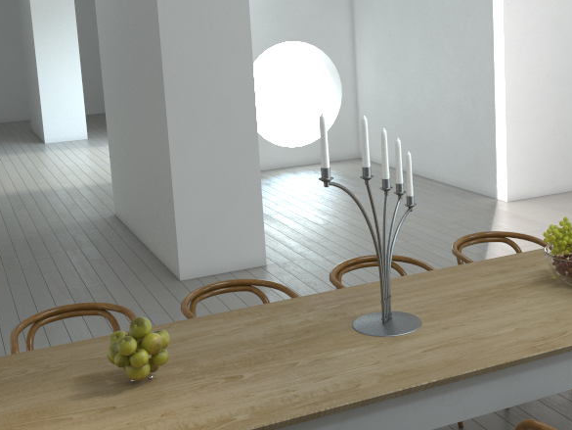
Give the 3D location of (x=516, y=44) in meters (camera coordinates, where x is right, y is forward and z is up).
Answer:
(2.26, 8.28, 1.66)

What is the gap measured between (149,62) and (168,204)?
112 cm

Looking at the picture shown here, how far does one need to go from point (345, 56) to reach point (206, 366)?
867 cm

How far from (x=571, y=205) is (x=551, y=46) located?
1.60 m

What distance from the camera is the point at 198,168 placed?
666cm

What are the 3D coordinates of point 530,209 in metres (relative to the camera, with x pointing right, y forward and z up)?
(2.35, 8.23, 0.05)

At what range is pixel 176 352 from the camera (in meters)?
3.22

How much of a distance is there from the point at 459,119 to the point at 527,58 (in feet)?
3.66

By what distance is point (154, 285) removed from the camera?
671 centimetres

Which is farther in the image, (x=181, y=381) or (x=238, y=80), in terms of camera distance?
(x=238, y=80)

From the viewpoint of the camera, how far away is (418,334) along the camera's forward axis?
3202mm

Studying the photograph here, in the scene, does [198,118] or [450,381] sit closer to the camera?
[450,381]

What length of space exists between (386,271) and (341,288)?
1.68 ft

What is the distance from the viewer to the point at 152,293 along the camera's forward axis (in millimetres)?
6528

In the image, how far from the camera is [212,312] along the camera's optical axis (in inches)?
237

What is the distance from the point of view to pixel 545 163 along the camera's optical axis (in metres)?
8.67

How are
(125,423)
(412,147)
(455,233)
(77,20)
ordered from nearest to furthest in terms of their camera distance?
(125,423) < (455,233) < (412,147) < (77,20)

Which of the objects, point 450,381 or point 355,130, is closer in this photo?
point 450,381

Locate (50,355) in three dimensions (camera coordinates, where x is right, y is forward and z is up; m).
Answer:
(-0.86, 3.29, -0.51)

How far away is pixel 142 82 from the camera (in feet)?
23.4

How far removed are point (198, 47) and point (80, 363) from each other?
3.74m

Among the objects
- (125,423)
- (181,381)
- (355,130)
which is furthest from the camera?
(355,130)

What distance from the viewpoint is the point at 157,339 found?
2929 mm
